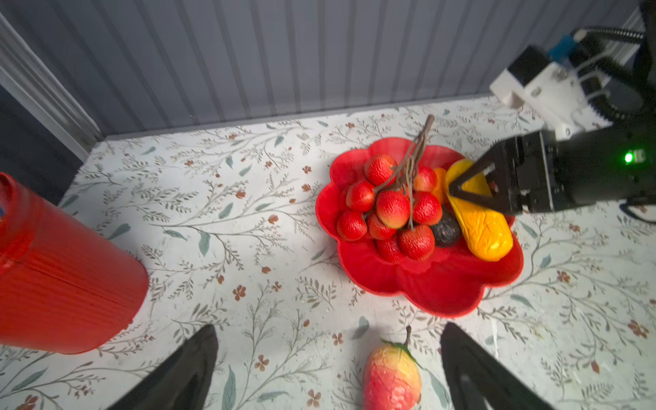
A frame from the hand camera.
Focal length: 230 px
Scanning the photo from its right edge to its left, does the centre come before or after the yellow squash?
after
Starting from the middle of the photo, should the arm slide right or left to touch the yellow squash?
right
